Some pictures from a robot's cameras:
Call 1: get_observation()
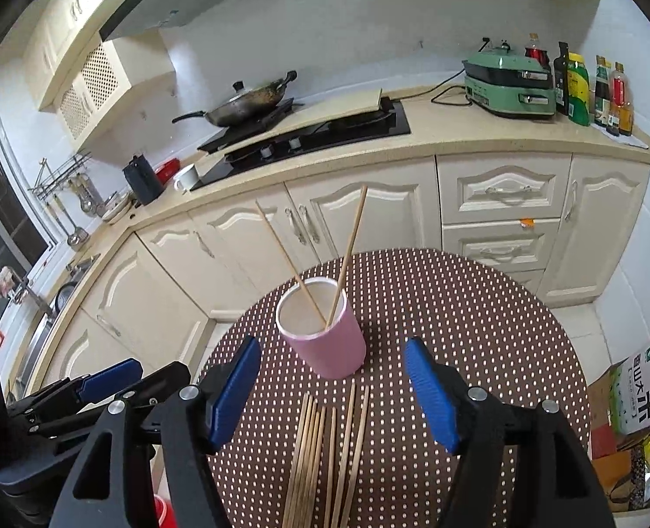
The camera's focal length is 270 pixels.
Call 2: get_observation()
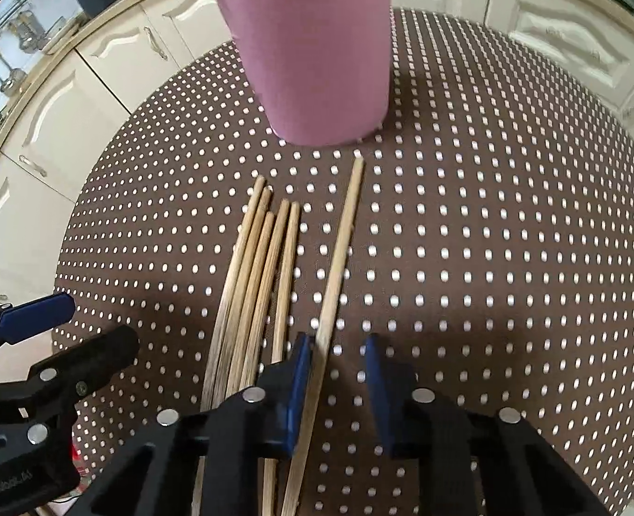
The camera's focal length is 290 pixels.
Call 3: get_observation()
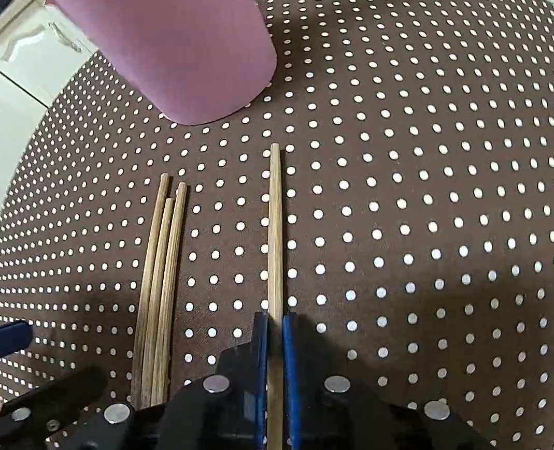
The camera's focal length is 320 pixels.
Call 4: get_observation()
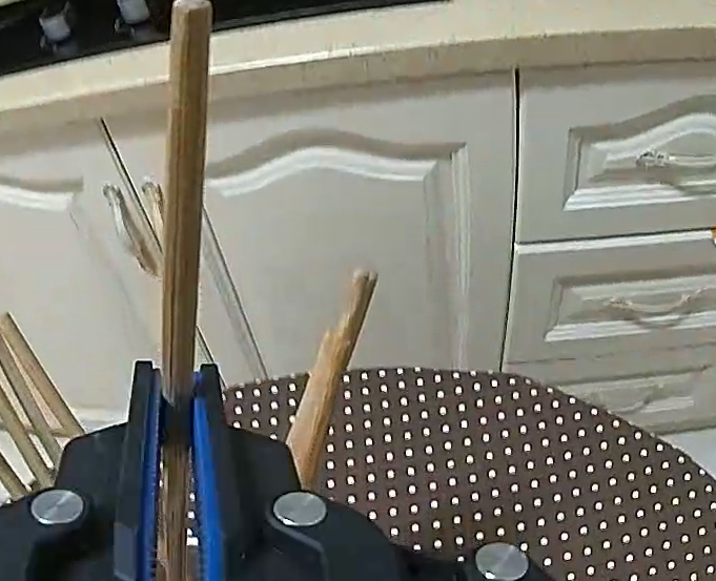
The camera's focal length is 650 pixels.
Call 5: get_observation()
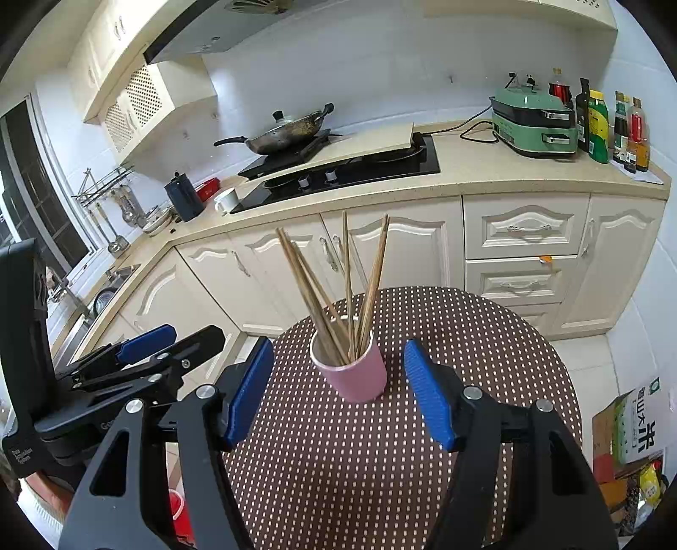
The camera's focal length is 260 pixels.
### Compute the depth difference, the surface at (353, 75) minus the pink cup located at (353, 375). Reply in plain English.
568 millimetres behind.

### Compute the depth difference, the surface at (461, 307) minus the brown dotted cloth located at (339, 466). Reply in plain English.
The surface at (461, 307) is farther by 128 millimetres.

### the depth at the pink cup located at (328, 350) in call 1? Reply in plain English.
269 millimetres, roughly.

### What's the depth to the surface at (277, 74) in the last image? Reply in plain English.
Approximately 905 millimetres.

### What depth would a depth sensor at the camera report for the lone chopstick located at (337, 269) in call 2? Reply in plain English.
127 millimetres or so.

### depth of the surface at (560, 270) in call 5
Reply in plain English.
Looks like 605 millimetres.

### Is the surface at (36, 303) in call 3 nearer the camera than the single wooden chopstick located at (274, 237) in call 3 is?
No

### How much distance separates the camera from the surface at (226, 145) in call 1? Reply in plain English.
793 millimetres or so.

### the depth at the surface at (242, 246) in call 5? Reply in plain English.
It's 931 millimetres away.

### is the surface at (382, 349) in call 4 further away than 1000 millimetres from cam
No

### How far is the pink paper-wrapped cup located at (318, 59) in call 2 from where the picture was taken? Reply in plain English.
Close to 104 millimetres.

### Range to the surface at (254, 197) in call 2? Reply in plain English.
That's 147 millimetres.

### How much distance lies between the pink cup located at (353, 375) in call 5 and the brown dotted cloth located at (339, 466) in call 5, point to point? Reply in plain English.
approx 136 millimetres

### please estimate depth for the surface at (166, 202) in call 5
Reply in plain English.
Close to 1388 millimetres.

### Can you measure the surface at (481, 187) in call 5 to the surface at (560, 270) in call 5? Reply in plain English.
The distance is about 420 millimetres.

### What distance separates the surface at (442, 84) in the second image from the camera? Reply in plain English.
Somewhere near 159 millimetres.

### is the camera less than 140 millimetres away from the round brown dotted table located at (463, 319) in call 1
No

